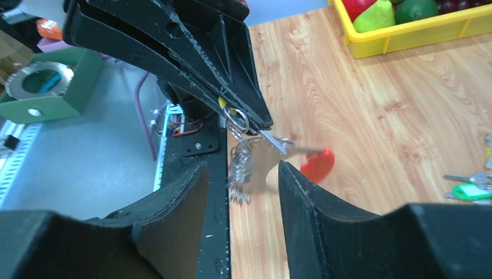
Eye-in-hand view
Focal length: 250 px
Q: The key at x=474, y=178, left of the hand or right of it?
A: right
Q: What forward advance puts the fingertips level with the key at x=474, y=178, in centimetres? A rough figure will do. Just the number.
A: 8
